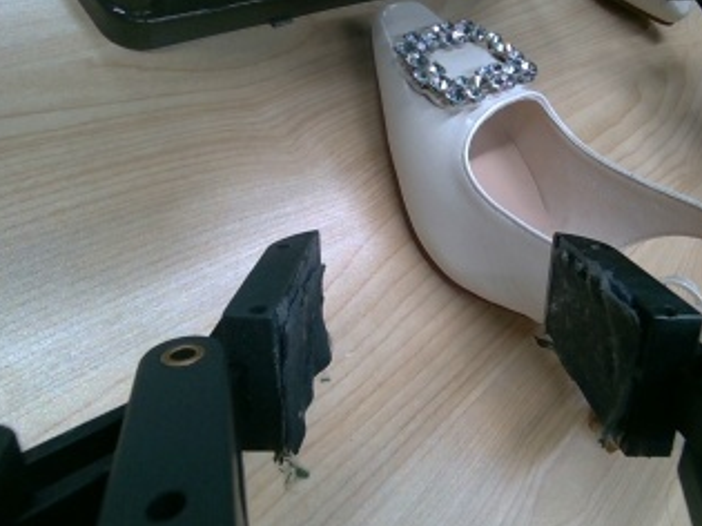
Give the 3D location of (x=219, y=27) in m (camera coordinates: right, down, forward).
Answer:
(-0.051, -0.092, 0.192)

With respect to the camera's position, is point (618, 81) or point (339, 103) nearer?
point (339, 103)

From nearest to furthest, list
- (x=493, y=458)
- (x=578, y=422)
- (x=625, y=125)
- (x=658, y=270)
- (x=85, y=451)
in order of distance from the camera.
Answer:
(x=85, y=451)
(x=493, y=458)
(x=578, y=422)
(x=658, y=270)
(x=625, y=125)

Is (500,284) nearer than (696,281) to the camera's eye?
Yes

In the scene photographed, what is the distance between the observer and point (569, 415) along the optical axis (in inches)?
7.87

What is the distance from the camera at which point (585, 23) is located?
1.065 feet

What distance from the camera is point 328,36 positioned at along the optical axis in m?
0.219

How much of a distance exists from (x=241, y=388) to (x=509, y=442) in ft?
0.463

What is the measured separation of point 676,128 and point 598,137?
0.099 meters

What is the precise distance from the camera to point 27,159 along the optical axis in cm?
15.1

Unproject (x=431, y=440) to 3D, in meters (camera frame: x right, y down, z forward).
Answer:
(0.029, 0.063, 0.171)

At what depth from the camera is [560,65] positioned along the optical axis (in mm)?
293

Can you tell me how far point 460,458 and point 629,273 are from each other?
11.5 cm

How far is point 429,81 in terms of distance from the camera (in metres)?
0.179

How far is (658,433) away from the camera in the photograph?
7.4cm

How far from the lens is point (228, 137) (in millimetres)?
181

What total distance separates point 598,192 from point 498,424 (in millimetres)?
103
